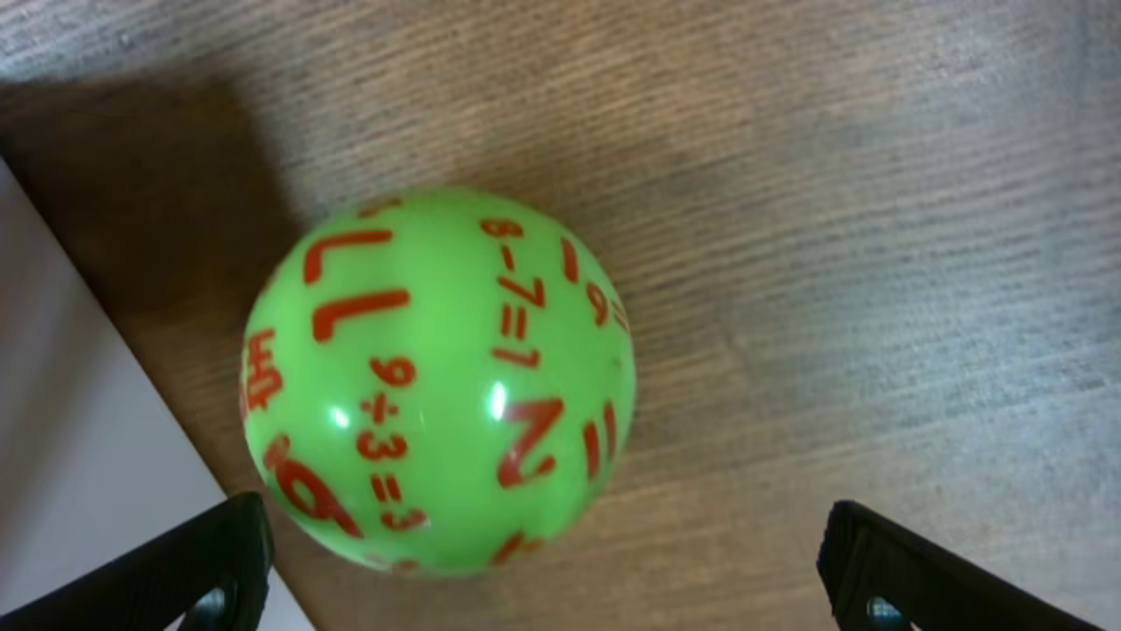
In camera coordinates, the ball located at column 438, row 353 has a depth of 2.8 inches.
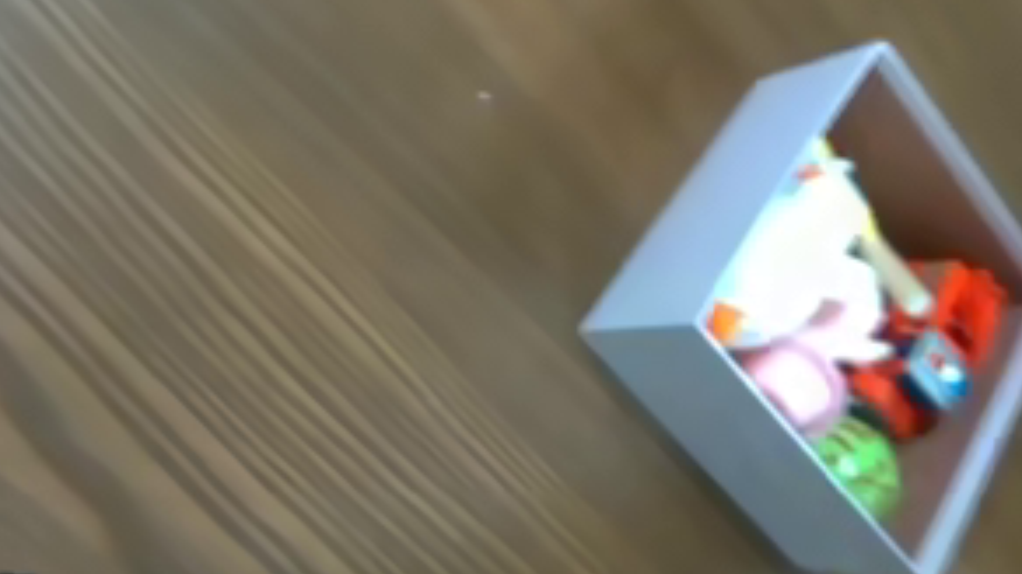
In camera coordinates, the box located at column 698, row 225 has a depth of 21.5 inches.
